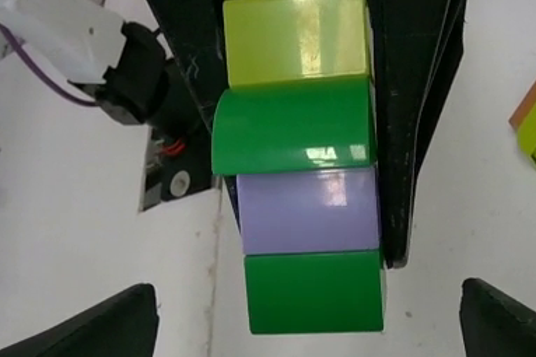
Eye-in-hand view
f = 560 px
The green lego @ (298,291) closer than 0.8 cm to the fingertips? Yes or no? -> no
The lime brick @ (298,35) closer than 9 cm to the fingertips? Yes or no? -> yes
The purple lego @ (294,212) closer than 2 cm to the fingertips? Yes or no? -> no
